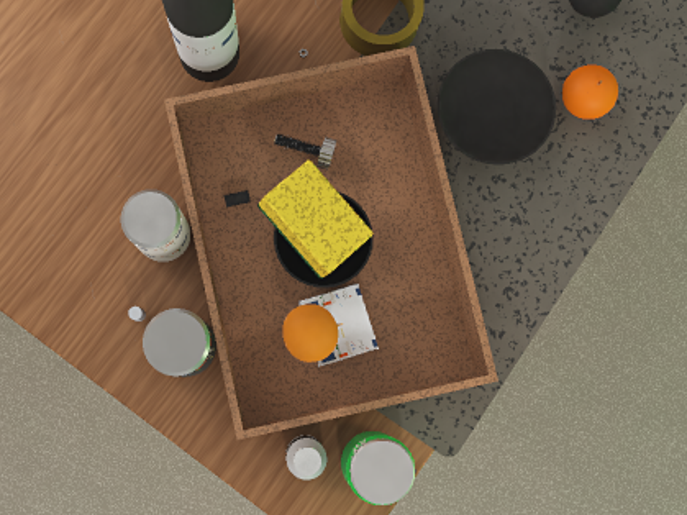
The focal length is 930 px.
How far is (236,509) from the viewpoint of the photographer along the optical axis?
1.969 meters

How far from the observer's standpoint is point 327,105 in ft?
3.790

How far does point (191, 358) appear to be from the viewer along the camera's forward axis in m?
0.998

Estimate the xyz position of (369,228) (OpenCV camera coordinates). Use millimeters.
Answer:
(30, -33, 1064)

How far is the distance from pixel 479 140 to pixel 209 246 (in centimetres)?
35.9

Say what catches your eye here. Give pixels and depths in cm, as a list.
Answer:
- sponge (315, 218): 104.5 cm
- bottle (305, 456): 100.2 cm
- bolt (310, 148): 112.0 cm
- can (179, 343): 99.9 cm

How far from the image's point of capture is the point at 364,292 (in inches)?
44.37

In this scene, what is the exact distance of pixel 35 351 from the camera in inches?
78.09

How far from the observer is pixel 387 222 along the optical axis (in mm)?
1141

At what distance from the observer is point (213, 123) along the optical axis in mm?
1142

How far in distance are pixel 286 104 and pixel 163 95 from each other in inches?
6.07

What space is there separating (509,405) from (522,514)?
0.231 meters

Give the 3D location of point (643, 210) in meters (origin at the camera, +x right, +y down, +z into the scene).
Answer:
(0.668, -0.104, 2.119)

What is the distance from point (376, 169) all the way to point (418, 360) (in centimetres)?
23.8

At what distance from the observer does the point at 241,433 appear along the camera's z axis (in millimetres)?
1024
